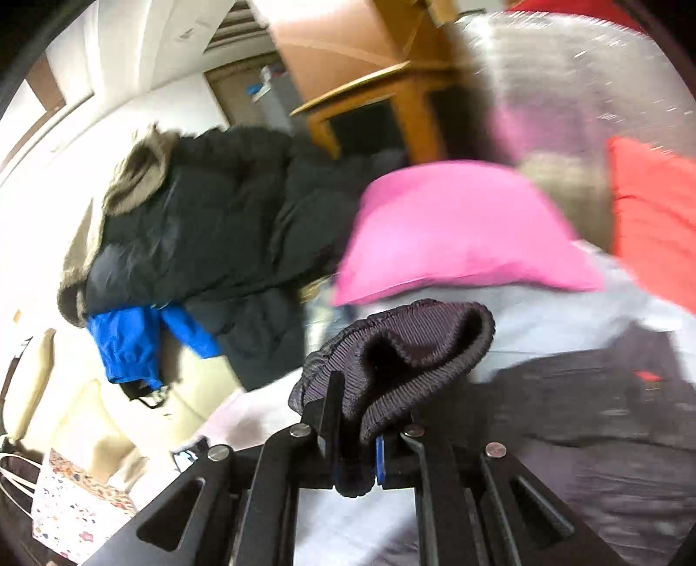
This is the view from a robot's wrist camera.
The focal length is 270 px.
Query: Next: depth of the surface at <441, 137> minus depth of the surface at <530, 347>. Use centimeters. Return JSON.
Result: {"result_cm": 22.6}
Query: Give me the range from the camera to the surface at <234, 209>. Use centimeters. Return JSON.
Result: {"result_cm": 39.9}
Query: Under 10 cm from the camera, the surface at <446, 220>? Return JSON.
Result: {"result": false}
